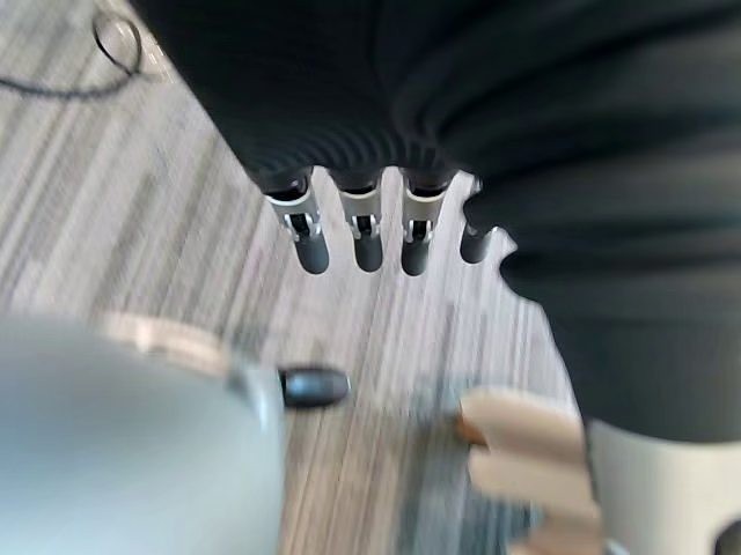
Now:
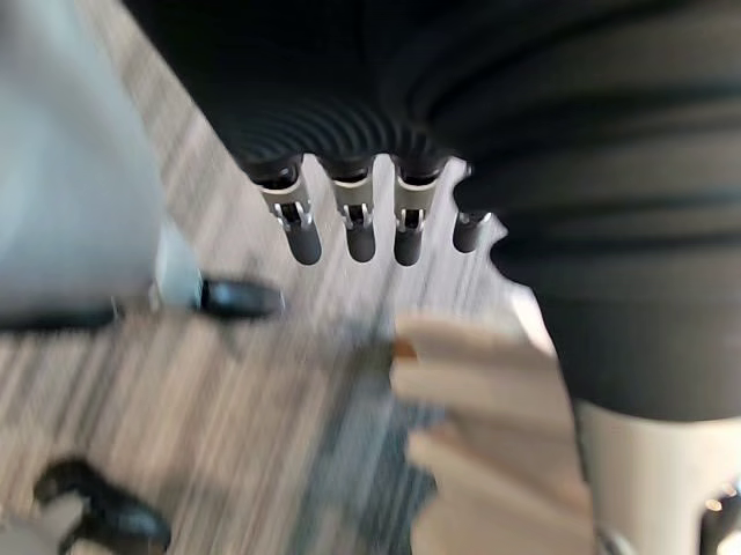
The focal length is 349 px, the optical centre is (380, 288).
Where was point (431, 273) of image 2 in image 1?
[484, 338]
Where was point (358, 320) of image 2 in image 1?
[420, 396]
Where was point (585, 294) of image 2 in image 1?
on the gripper
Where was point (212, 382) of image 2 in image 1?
[289, 476]
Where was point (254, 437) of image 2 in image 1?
[333, 533]
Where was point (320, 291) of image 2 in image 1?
[382, 372]
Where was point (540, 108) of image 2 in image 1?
on the gripper
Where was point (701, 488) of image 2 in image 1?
on the gripper
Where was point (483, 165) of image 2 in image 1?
on the gripper
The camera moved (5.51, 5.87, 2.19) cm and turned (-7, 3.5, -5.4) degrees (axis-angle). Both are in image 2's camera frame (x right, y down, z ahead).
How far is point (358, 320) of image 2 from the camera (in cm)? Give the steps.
In image 1: (420, 396)
Lens distortion: small
Corrected for the turn = (420, 396) rotated by (7, -3.5, 5.4) degrees = (390, 353)
Parallax in y = 353 - 320 = 33 px
Pixels from centre = 353 - 288 = 65 px
Depth = (focal length * move down - pixels from centre * move ahead) / parallax = (349 * 5.87 - 65 * 2.19) / 33 = (2048.63 - 142.35) / 33 = 1906.28 / 33 = 57.8 cm
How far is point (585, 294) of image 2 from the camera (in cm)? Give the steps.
In image 1: it moves with the camera, so can't triangulate
Depth by eye: about 6.1 cm
